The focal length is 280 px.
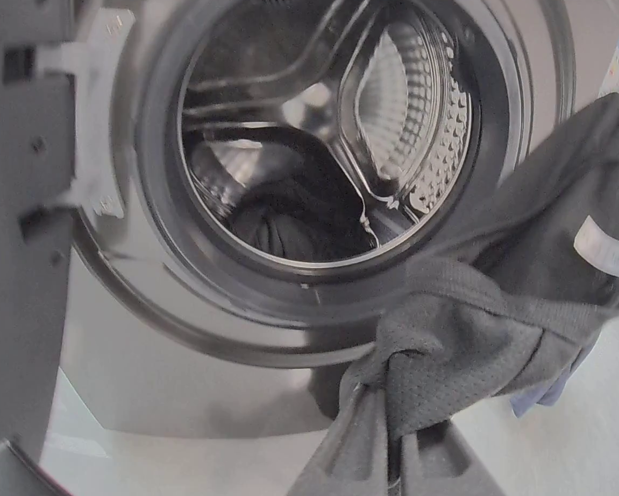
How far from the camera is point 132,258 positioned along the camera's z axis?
0.724 ft

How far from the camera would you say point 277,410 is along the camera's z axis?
1.269 ft

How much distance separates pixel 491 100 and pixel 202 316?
0.33m

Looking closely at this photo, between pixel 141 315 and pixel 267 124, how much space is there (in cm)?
33.5

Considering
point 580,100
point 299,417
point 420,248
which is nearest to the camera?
point 580,100

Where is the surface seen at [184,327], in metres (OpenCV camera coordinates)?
(-0.122, 0.076, 0.266)

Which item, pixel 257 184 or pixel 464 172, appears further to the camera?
pixel 257 184

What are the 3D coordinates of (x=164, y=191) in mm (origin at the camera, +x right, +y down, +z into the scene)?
(-104, -37, 192)

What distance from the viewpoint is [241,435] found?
0.43m

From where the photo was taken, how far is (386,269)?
0.33 metres

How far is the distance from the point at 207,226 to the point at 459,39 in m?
0.28

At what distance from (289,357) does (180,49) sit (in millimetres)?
300

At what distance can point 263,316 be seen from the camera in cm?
27.2

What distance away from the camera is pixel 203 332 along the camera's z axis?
0.899 ft

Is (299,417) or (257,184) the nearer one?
(299,417)

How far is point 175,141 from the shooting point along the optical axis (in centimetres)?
20.3

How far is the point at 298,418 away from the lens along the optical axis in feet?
1.38

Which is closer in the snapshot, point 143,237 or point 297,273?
point 143,237

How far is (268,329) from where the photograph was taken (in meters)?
0.28

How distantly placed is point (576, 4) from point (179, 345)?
497mm

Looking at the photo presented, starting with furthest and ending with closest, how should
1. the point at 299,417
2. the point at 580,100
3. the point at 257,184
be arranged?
the point at 257,184, the point at 299,417, the point at 580,100

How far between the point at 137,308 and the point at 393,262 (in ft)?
0.90

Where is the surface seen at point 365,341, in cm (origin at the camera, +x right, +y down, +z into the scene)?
(6.4, 11.5, 33.0)
